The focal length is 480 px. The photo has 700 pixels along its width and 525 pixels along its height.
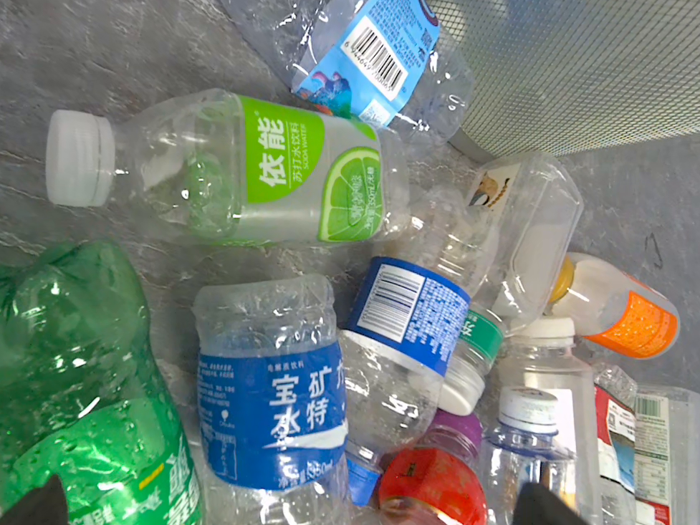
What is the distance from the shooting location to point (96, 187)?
16.0cm

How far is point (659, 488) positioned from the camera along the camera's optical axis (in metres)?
0.45

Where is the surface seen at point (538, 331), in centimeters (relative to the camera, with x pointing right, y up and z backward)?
(12.4, -4.3, -35.4)

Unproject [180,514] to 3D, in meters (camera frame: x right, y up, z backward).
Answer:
(-0.059, -0.081, -0.164)

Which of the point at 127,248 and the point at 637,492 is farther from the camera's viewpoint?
the point at 637,492

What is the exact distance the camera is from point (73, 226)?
0.619 ft

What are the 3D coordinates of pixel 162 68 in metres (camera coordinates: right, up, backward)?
(-0.090, 0.087, -0.218)

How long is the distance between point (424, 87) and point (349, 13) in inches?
2.21

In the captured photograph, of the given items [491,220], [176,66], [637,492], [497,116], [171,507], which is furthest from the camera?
[637,492]

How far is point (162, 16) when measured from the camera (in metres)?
0.22

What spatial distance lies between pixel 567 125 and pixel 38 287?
0.30 metres

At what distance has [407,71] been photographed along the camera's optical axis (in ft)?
0.83

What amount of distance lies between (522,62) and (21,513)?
298mm

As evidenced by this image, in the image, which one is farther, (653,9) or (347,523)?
(653,9)

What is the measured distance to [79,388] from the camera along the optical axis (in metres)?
0.14

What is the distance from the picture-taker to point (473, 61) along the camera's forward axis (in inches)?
11.90

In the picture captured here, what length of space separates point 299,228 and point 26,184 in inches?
4.44

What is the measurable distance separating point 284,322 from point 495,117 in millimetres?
209

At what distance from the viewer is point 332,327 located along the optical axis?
0.676 feet

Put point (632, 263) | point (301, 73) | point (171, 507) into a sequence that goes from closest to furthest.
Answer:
point (171, 507), point (301, 73), point (632, 263)

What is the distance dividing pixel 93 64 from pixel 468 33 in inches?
8.30

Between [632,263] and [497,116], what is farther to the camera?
[632,263]

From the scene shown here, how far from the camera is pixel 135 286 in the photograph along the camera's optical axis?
6.13 inches
